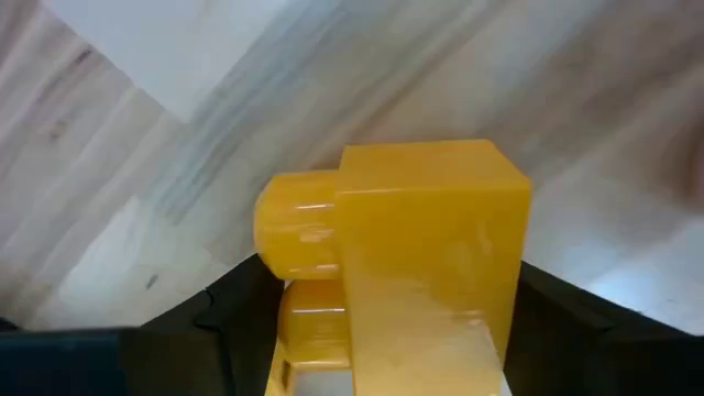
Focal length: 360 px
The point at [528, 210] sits 67 mm from the camera.
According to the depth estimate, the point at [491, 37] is 91 mm from the camera.
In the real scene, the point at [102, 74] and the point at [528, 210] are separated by 109 mm, point to point.
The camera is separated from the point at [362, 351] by 83 mm.
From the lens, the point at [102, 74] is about 93 mm away.
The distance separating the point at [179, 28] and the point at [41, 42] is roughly 36 mm.
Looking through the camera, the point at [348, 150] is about 93 mm away.
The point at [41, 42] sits 90 mm from the camera.
